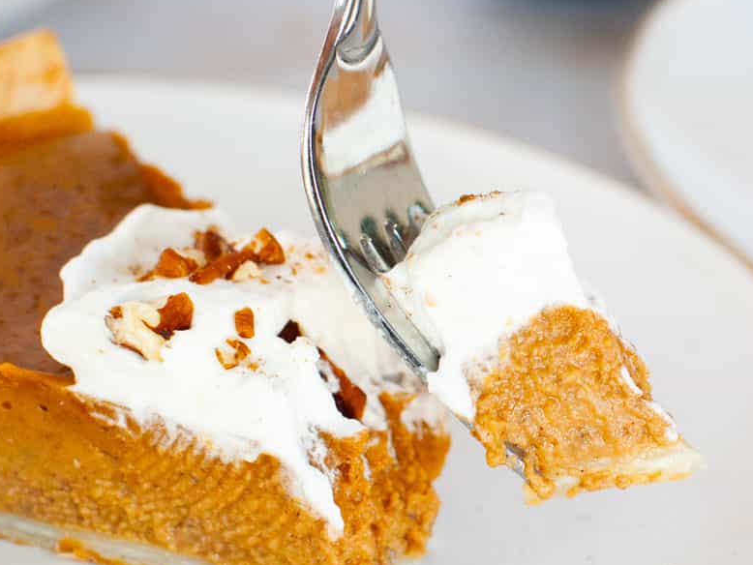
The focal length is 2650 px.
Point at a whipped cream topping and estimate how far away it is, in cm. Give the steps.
Pixel: (212, 337)
Endpoints: (63, 278), (438, 421)
Size in the image = sqrt((438 - 63)^2 + (421 - 278)^2) = 401 px
Real size: about 6.3 cm
Distance = focal length * real size / size in the image = 2650 * 6.3 / 401 = 41.6 cm
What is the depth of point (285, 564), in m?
0.418
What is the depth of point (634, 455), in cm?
40.6
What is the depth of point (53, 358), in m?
0.423
